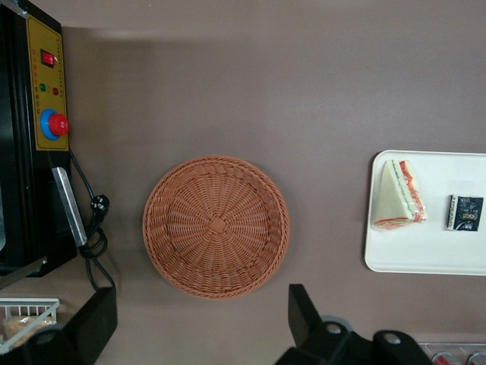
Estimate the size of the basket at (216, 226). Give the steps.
Actual size ≈ 29.0 cm
Opposite edges: (143, 227), (288, 227)
Size in the image = 288 - 143 = 145 px
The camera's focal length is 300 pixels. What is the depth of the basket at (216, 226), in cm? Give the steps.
Distance = focal length * actual size / size in the image = 300 * 29.0 / 145 = 60.0 cm
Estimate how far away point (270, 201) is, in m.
0.598
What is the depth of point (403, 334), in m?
0.099
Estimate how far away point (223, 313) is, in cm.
66.5
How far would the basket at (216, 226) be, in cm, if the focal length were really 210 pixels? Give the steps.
Distance = focal length * actual size / size in the image = 210 * 29.0 / 145 = 42.0 cm
